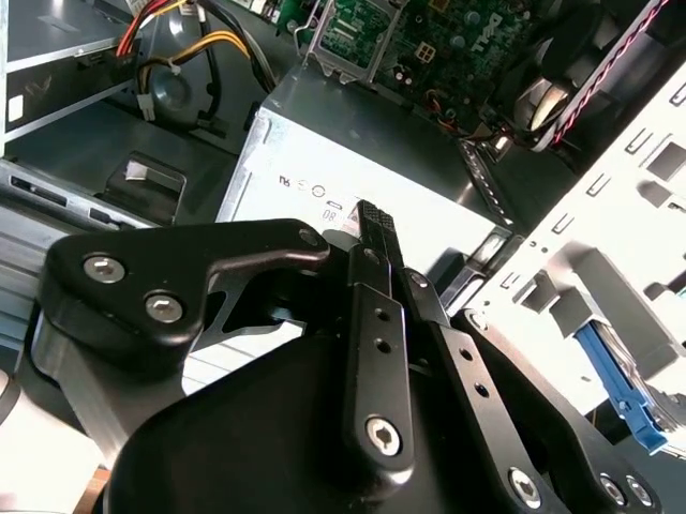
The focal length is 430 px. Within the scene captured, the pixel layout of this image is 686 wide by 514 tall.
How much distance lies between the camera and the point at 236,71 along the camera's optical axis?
12.66 inches

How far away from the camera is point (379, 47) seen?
286mm

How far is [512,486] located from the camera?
0.064 m

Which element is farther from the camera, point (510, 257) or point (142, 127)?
point (142, 127)

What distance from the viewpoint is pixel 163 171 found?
21.2 cm

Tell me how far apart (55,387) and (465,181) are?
224 mm

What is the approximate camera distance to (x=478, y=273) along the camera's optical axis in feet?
0.714

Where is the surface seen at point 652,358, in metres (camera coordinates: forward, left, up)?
(0.294, -0.218, -0.073)

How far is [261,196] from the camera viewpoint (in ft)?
0.697

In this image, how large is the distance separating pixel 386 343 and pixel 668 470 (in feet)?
7.354

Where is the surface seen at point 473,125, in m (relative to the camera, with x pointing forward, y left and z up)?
(0.322, -0.101, 0.099)

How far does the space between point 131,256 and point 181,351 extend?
0.022 metres

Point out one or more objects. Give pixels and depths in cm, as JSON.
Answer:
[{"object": "blue strip", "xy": [632, 399], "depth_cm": 32.4}, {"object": "case", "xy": [600, 229], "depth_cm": 38.3}]

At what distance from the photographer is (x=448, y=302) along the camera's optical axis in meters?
0.228

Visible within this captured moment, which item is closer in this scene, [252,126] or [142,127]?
[252,126]

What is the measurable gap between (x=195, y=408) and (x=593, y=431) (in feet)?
0.268

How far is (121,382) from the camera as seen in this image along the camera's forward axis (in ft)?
0.223

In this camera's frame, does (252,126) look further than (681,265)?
No
